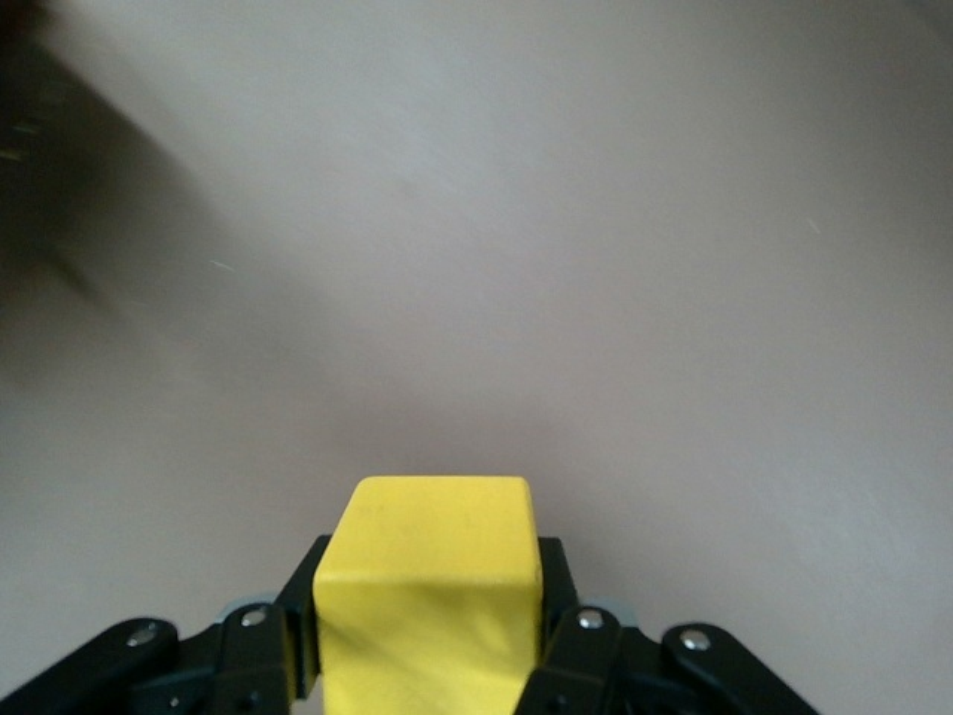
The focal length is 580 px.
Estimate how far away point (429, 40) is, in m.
0.319
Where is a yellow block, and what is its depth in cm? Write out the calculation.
Position in the image: (428, 580)
Edges: (314, 595), (541, 595)
Apparent span = 541 − 314 = 227 px
True span ≈ 5.0 cm
Distance = focal length × true span / apparent span = 580 × 5.0 / 227 = 12.8 cm
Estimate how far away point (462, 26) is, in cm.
31.8
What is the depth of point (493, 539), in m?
0.144
